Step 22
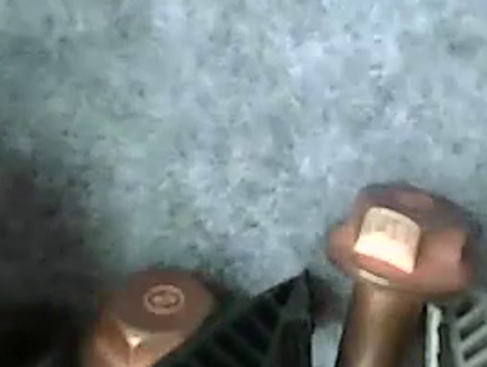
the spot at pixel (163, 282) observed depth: 11.9cm
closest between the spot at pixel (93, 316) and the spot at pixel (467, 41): The spot at pixel (467, 41)
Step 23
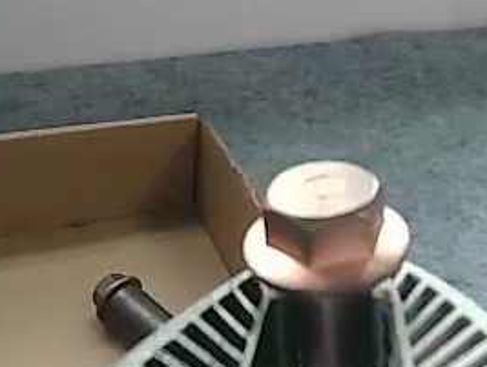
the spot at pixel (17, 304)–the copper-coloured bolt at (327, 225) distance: 33.8cm
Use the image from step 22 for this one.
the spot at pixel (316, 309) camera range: 12.5cm
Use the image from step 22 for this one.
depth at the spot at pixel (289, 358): 11.3cm
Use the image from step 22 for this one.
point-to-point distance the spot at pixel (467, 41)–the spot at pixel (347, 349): 4.4cm
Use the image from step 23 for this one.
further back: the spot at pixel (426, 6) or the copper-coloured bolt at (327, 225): The spot at pixel (426, 6)
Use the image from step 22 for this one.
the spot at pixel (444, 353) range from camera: 10.5cm
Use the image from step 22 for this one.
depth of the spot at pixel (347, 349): 11.2cm
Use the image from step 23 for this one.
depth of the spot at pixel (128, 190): 46.8cm
